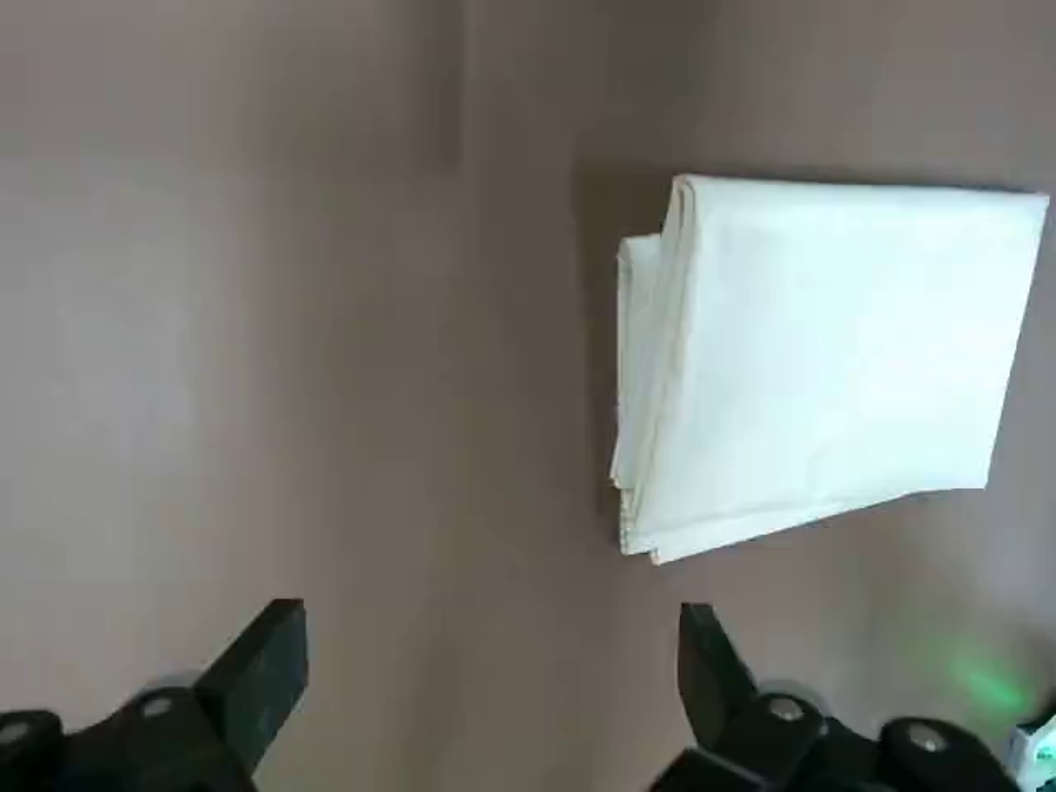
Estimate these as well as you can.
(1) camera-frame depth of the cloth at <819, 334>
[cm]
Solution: 45
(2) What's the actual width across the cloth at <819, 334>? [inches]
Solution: 10
